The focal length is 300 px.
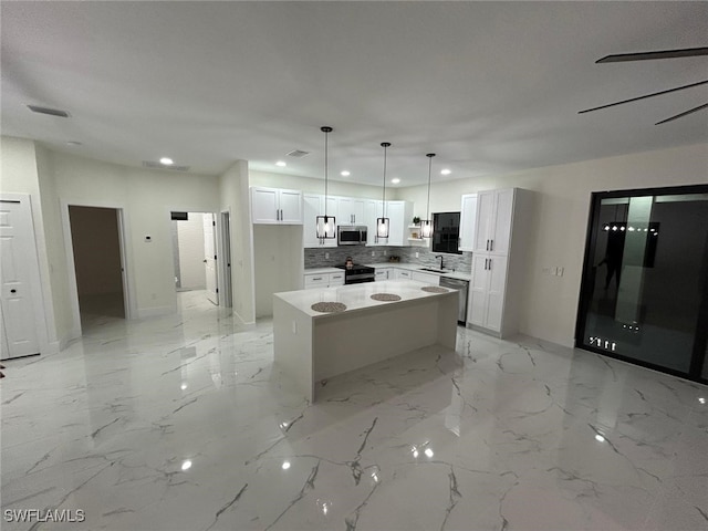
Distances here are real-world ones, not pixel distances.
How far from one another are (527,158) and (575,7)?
3063 millimetres

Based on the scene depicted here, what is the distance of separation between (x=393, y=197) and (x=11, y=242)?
6467 millimetres

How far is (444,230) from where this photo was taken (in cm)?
615

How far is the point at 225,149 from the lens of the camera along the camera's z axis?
396cm

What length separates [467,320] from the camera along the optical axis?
210 inches

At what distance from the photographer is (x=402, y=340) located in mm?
4059

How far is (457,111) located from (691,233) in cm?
336

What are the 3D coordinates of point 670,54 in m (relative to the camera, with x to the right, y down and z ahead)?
(1.27, -0.84, 1.19)

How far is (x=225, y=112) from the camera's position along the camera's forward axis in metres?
2.69

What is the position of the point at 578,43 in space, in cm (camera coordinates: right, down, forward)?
(124, -123, 164)

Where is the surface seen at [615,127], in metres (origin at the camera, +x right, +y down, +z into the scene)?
(2.53, -1.33, 2.87)

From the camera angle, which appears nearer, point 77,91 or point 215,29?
point 215,29

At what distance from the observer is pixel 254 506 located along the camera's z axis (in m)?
1.86

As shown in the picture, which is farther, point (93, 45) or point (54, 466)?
point (54, 466)

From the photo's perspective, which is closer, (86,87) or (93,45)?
(93,45)

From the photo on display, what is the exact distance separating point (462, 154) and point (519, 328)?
308cm

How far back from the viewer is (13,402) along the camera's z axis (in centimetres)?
286

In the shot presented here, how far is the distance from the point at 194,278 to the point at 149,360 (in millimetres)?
5013

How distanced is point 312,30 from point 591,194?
173 inches

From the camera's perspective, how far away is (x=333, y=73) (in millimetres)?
2020

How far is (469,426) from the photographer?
2629 mm

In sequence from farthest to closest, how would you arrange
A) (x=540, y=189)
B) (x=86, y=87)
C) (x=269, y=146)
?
1. (x=540, y=189)
2. (x=269, y=146)
3. (x=86, y=87)

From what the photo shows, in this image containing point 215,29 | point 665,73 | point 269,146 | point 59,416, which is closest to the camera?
point 215,29
